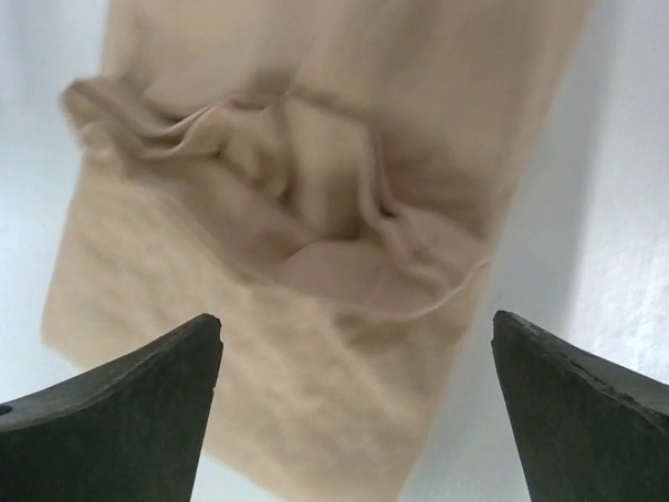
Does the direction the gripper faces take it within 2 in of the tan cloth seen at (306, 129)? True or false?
true
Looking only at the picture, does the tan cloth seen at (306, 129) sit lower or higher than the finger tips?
The tan cloth seen at (306, 129) is higher in the picture.
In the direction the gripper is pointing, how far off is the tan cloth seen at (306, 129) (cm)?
The along-axis distance from the fingertips to the tan cloth seen at (306, 129) works out to 10.8 cm.
